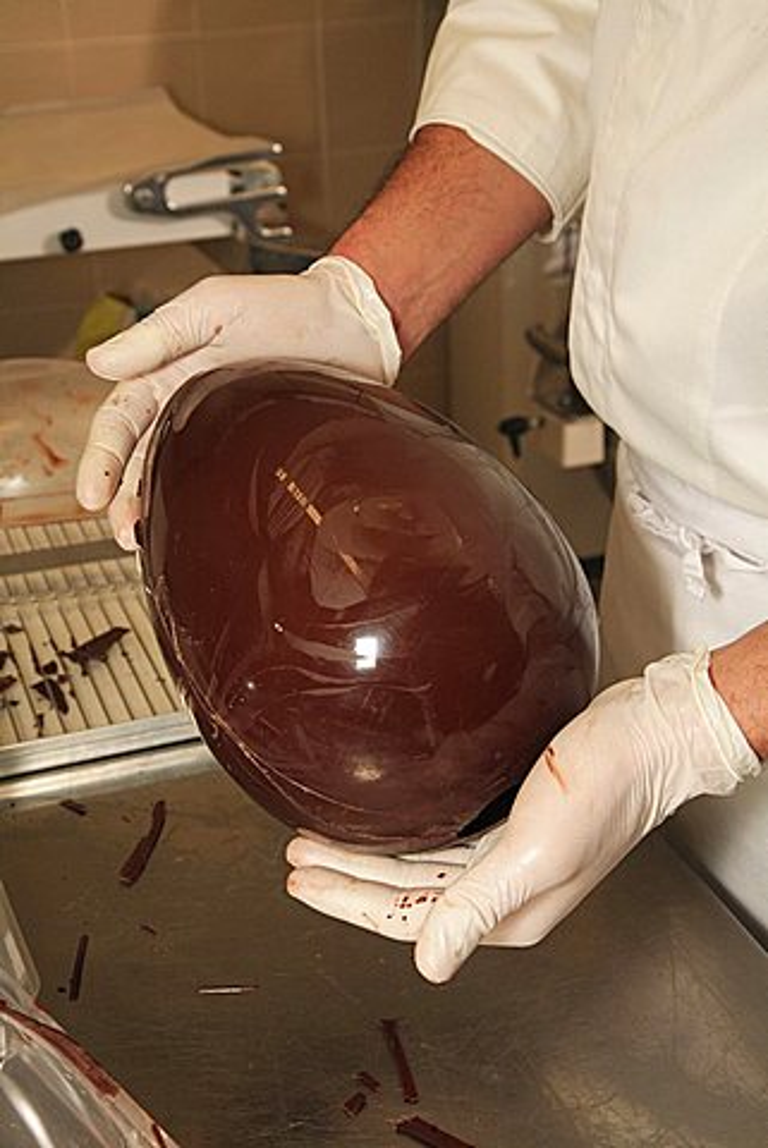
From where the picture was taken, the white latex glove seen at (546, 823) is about 44.9 in away.
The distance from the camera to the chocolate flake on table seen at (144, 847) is 53.9 in.
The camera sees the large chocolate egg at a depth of 43.3 in.
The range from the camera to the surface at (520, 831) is 45.1 in.
